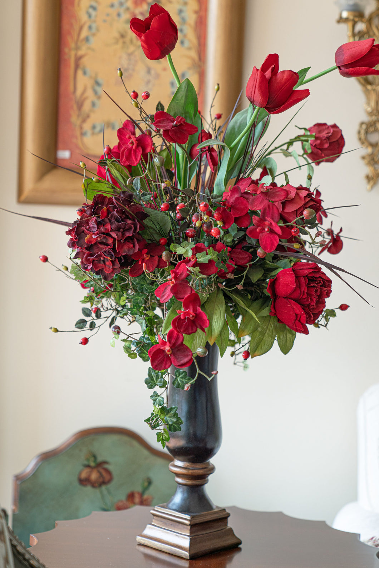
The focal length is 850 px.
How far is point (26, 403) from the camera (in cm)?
229.1
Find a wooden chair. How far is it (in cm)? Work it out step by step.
Position in the image: (89, 479)
Endpoints: (13, 502), (169, 455)
Span in pixels = sqrt((169 - 13)^2 + (502 - 455)^2) = 163 px
Real span: about 41.5 cm
Depth = focal length * real span / span in pixels = 850 * 41.5 / 163 = 216.4 cm
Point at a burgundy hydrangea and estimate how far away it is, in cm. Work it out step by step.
Position in the image: (108, 235)
Endpoints: (91, 271), (126, 192)
Span in pixels = sqrt((126 - 91)^2 + (271 - 192)^2) = 86 px
Real span: about 13.1 cm
Depth = focal length * real span / span in pixels = 850 * 13.1 / 86 = 129.5 cm
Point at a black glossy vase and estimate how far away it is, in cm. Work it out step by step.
Position in the image: (193, 471)
Endpoints: (186, 557), (207, 344)
Span in pixels = sqrt((207 - 186)^2 + (557 - 344)^2) = 214 px
Real span: about 36.4 cm
Depth = focal length * real span / span in pixels = 850 * 36.4 / 214 = 144.6 cm
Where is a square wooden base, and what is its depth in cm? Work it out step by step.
Position in the image: (189, 532)
Endpoints: (139, 534), (240, 540)
Span in pixels = sqrt((240 - 139)^2 + (540 - 534)^2) = 101 px
Real span: about 17.2 cm
Depth = focal length * real span / span in pixels = 850 * 17.2 / 101 = 144.8 cm
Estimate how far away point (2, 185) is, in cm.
226.1
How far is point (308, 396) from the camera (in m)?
2.292
